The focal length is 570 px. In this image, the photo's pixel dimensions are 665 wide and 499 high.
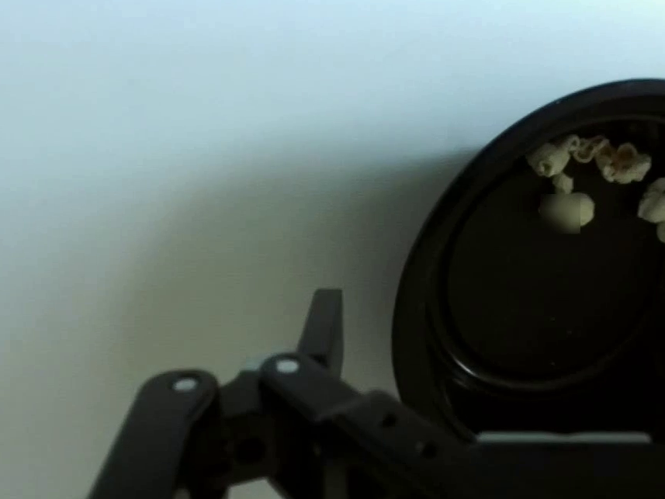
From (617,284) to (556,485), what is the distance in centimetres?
21.3

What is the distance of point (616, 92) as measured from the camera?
184 mm

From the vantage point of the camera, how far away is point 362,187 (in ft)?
0.791

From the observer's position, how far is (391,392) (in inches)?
10.90

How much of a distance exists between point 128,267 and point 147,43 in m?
0.089

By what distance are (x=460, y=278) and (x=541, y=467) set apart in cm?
17.2

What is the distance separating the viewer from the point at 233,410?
4.43 inches

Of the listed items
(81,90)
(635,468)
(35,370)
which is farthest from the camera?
(35,370)

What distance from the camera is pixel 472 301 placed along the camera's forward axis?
25.9cm

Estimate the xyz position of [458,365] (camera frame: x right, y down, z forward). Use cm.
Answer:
(5.9, 5.4, 26.2)

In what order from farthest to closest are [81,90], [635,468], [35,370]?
[35,370] > [81,90] > [635,468]

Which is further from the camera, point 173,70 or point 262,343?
point 262,343

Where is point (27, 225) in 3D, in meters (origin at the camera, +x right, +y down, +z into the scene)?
(-0.118, -0.009, 0.233)

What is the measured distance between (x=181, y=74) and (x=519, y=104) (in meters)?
0.137

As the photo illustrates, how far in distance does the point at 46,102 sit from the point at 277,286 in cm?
11.2

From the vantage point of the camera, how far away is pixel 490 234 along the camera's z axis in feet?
0.818

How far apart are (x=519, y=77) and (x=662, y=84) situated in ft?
0.198

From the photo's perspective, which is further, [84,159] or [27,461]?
[27,461]

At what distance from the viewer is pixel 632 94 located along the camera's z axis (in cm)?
18.5

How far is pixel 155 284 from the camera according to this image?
0.246 m

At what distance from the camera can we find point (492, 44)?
22.7 centimetres

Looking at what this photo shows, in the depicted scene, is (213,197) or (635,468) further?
(213,197)

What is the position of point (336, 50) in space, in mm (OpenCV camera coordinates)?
(2, -78, 222)
